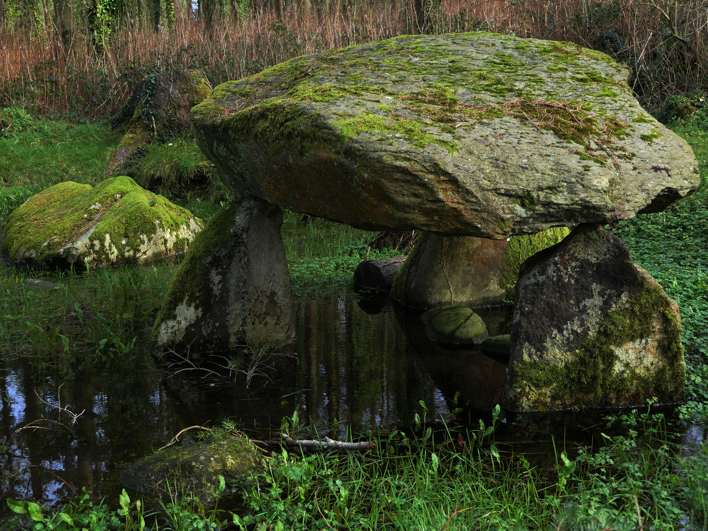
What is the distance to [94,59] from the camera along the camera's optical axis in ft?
54.1

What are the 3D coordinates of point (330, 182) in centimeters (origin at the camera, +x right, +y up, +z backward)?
(-14, 51, -370)

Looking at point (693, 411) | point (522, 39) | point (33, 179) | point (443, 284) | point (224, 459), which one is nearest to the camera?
point (224, 459)

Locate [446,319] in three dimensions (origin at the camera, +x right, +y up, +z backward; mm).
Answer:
(822, -484, -5432)

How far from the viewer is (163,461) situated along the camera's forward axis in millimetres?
3007

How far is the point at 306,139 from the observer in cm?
370

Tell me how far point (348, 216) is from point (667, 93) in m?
10.5

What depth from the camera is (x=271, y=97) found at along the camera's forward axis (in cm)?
459

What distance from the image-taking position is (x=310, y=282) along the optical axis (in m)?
7.12

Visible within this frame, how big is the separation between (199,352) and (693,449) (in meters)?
3.48

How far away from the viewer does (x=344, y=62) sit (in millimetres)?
4910

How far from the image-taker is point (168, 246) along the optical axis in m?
8.98

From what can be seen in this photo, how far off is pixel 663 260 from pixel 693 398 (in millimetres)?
3259

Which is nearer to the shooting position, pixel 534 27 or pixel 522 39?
pixel 522 39

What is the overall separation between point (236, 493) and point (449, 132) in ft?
7.66

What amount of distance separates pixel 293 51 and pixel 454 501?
1336 centimetres

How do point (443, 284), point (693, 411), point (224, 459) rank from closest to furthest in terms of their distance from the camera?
point (224, 459) → point (693, 411) → point (443, 284)

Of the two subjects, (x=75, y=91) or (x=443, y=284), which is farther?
(x=75, y=91)

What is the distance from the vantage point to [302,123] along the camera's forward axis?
3.76m

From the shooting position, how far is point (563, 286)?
386 centimetres

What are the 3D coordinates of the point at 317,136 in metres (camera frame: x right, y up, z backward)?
(-0.22, 0.78, -3.64)

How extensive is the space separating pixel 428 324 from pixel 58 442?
3.27 metres
